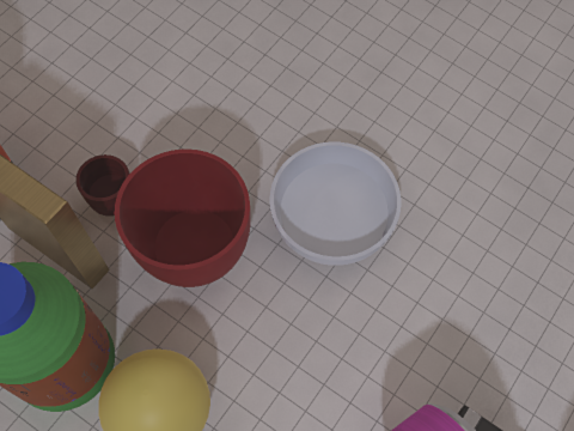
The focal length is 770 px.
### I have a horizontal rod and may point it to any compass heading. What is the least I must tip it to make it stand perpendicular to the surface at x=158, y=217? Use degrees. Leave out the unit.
23

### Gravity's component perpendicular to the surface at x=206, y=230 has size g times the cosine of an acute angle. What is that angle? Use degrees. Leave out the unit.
0

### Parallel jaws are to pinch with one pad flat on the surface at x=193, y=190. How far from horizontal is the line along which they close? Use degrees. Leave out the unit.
17

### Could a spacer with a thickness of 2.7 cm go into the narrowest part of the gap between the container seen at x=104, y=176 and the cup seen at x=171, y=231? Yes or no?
no

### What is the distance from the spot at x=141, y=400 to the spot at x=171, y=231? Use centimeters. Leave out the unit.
12.4

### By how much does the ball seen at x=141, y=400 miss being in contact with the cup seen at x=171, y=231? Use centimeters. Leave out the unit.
3.7

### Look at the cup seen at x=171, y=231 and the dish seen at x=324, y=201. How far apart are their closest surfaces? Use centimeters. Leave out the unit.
1.6

